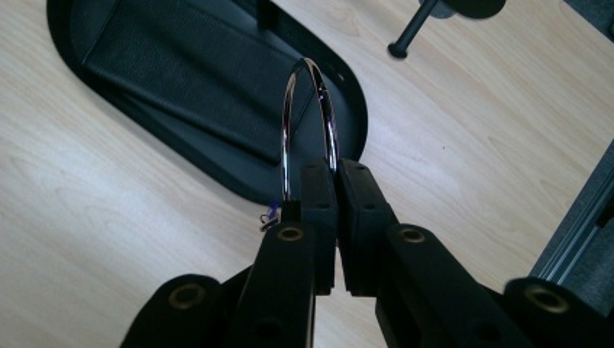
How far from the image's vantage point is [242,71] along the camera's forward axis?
0.281 metres

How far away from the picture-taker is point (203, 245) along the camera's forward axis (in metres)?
0.296

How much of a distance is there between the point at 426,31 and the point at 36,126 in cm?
38.4

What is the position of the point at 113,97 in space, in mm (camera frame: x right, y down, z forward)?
(-173, -68, 281)

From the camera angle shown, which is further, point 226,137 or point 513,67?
point 513,67

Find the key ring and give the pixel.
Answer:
(307, 109)

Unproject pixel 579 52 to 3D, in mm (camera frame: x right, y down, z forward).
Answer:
(306, -135, 350)

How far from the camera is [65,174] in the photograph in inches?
11.10

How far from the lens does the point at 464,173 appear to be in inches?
13.01

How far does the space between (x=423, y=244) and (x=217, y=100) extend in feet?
0.813

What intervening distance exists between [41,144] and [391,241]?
0.334 m

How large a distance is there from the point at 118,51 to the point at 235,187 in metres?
0.155

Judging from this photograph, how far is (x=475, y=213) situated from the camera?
0.332 metres

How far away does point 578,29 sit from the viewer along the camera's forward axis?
1.148 ft

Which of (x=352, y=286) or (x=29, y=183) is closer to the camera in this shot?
(x=352, y=286)

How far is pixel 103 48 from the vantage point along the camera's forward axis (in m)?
0.268

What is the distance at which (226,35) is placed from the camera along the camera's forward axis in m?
0.279

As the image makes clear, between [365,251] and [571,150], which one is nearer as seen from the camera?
[365,251]
